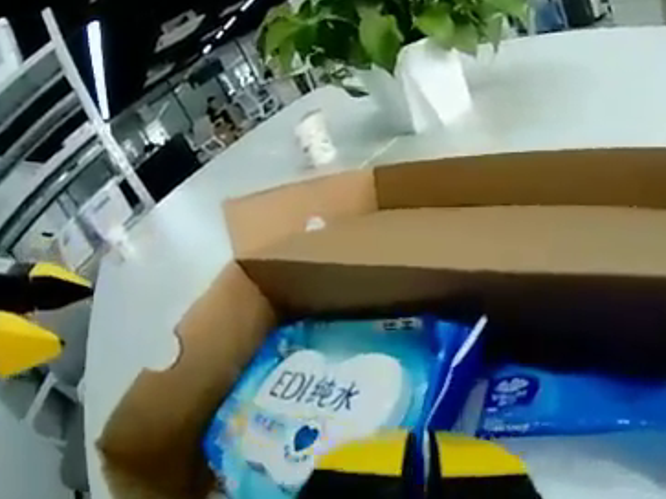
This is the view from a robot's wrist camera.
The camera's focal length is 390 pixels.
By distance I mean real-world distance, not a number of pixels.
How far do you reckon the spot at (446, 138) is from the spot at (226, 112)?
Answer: 5445 mm
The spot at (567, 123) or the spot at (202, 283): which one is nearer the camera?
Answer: the spot at (567, 123)
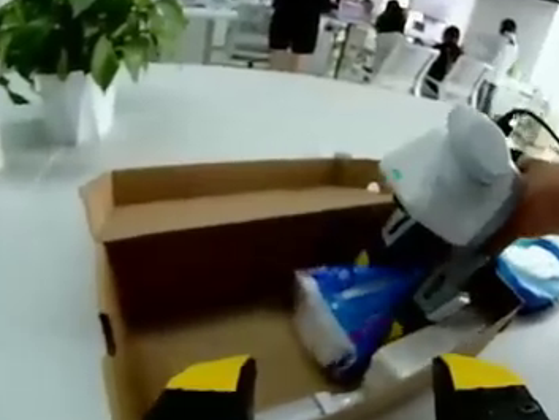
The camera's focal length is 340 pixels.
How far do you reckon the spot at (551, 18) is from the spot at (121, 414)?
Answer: 6110 mm
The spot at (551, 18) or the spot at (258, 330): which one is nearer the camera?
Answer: the spot at (258, 330)
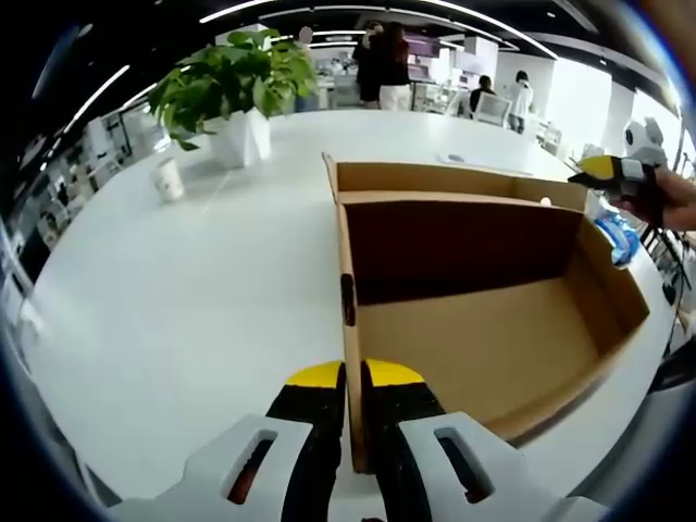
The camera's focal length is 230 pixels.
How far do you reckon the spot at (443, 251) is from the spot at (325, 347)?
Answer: 126 mm
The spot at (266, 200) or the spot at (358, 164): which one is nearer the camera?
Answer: the spot at (358, 164)
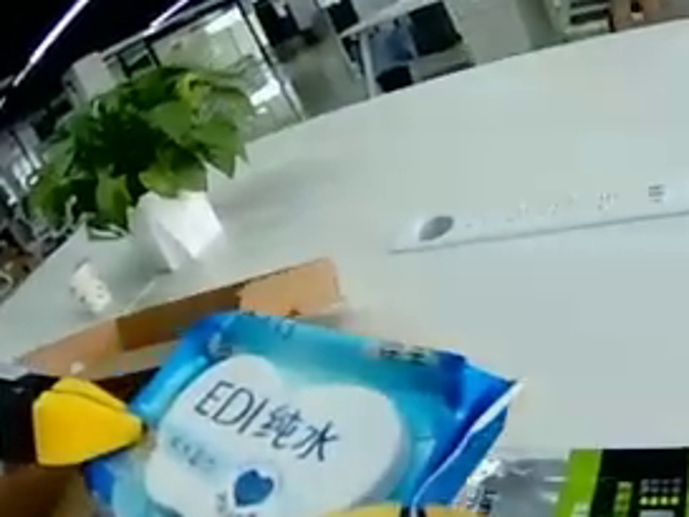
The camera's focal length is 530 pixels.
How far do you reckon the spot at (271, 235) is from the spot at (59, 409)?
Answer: 542 mm
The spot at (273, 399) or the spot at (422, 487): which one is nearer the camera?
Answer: the spot at (422, 487)
